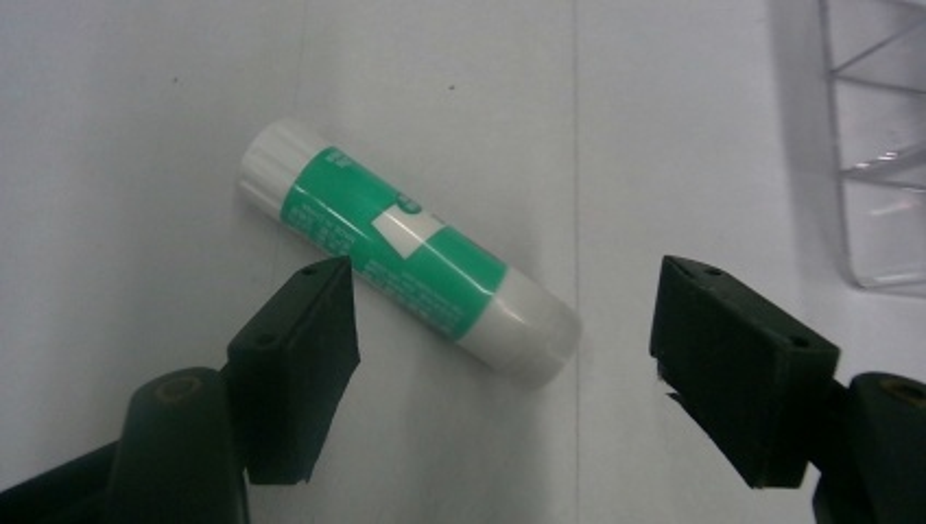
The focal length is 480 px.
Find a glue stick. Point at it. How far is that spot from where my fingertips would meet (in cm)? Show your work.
Where the fingertips would meet: pixel (499, 298), depth ≈ 11.2 cm
Glue stick: pixel (405, 265), depth ≈ 11.9 cm
Forward = object depth - fingertip depth = 11.9 - 11.2 = 0.7 cm
Right of the fingertips ≈ -2.3 cm
Down from the fingertips ≈ -0.8 cm
Total distance = √(forward² + right² + down²) = √(0.7² + (-2.3)² + (-0.8)²) = 2.5 cm
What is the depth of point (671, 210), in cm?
16.3
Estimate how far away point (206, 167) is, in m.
0.14
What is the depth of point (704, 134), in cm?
17.1
